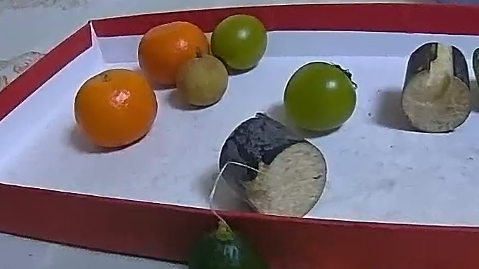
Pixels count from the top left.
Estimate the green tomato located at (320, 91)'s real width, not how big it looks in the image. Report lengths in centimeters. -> ~3.5 centimeters
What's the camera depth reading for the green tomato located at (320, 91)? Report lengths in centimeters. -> ~24.7 centimeters
